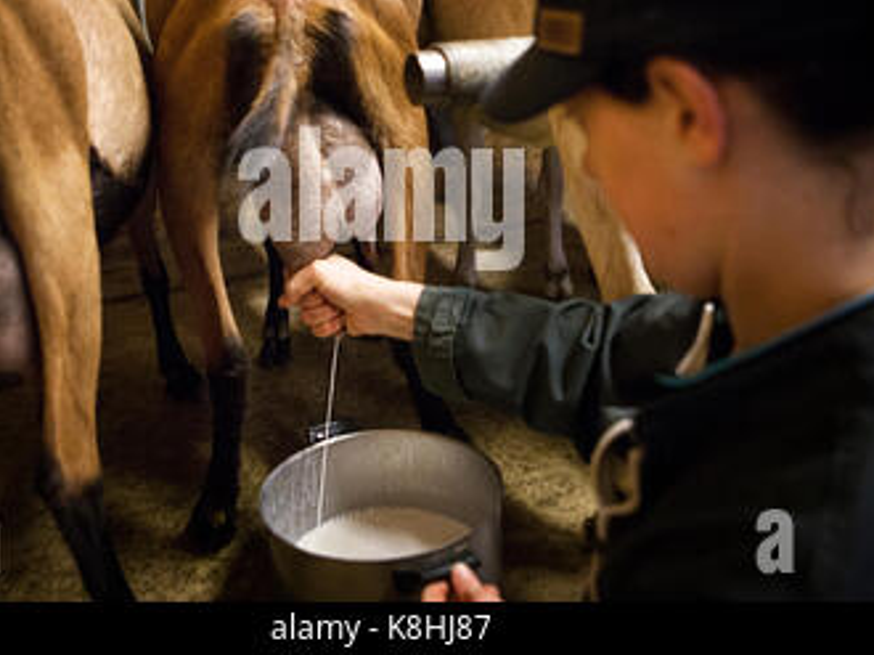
Estimate how far from the lens the stainless steel bucket is.
A. 24.3 cm
B. 112.7 cm
C. 52.4 cm
B
Estimate how far from the lens pixel (56, 277) is.
A. 90.5 cm
B. 176.2 cm
A
Estimate how far from the lens the brown goat at (268, 70) is.
A. 102.7 cm
B. 168.2 cm
C. 275.5 cm
A
Estimate how far from the lens the metal pipe at (470, 80) is.
A. 94.0 cm
B. 251.4 cm
C. 411.0 cm
D. 153.7 cm
A
Estimate how far from the lens pixel (176, 388) is.
A. 50.8 cm
B. 149.6 cm
C. 256.7 cm
D. 87.1 cm
B
Estimate how far from the lens pixel (531, 351) is.
A. 89.3 cm
B. 136.0 cm
A
Estimate the distance from the camera to pixel (827, 282).
A. 106.3 cm
B. 63.6 cm
C. 38.1 cm
B
What is the direct line distance between the metal pipe at (470, 80) and the stainless steel bucket at (382, 486)?
A. 47.2 cm
B. 11.4 cm
C. 18.3 cm
D. 29.4 cm
A
